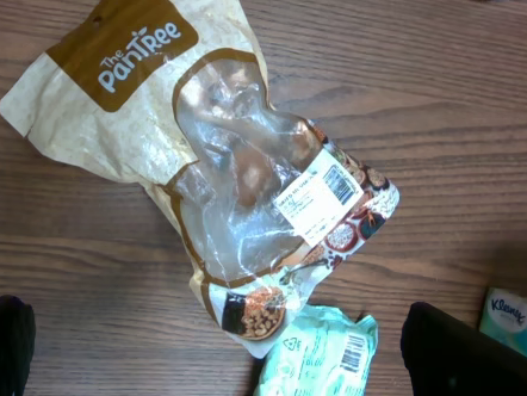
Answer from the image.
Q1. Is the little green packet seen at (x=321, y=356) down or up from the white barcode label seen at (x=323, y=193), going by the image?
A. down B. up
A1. A

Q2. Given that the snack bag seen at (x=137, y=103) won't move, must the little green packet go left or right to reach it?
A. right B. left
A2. B

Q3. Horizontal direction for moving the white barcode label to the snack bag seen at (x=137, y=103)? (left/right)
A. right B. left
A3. B

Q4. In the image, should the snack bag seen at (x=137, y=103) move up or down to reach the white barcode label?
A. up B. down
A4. B

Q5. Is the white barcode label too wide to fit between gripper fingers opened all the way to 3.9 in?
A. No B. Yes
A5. A

